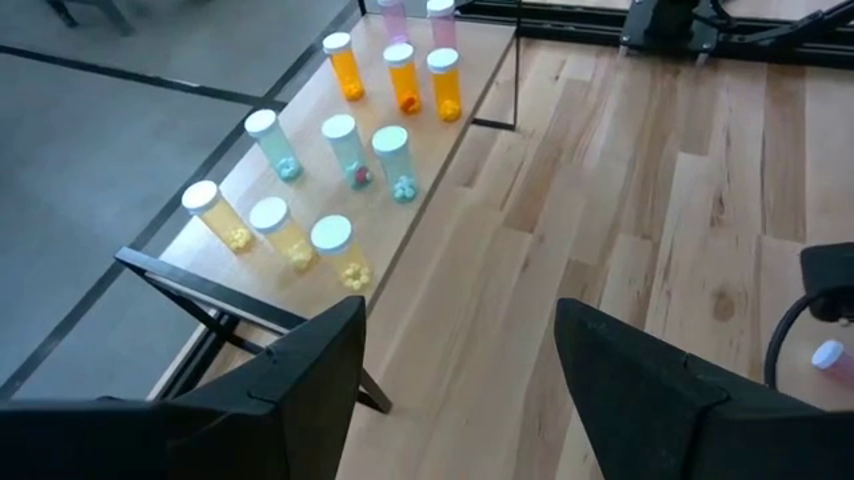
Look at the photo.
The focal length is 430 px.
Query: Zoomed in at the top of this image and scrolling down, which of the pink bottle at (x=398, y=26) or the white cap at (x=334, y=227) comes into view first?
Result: the pink bottle
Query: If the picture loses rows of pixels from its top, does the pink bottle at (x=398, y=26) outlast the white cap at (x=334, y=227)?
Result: no
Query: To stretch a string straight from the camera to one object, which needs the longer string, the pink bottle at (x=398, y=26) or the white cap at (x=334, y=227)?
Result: the pink bottle
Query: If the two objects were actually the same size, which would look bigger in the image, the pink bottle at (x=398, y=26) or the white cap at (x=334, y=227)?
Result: the white cap
